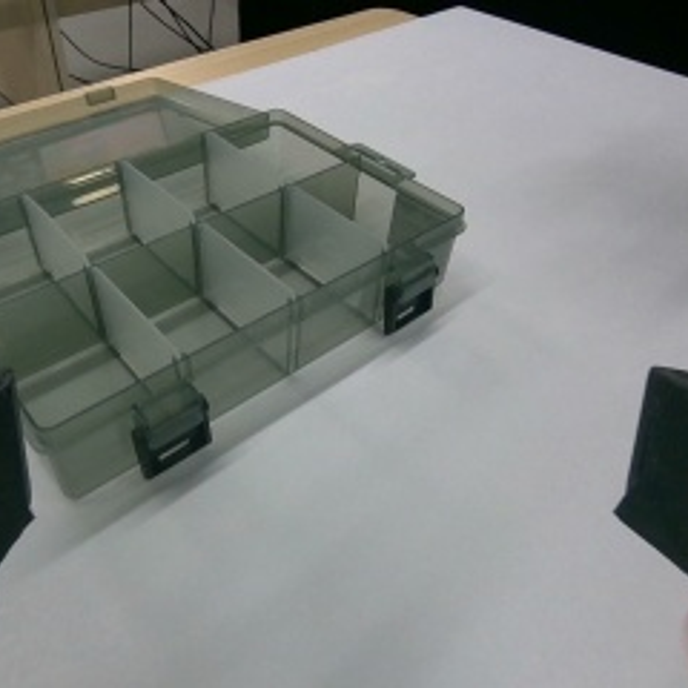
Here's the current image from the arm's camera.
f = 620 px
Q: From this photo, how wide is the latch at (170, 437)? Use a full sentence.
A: The estimated width of the latch at (170, 437) is 25 millimetres.
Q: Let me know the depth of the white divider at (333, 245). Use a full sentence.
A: The range from the camera to the white divider at (333, 245) is 266 millimetres.
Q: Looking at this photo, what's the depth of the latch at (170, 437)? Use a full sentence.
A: The distance from the camera to the latch at (170, 437) comes out to 201 millimetres.
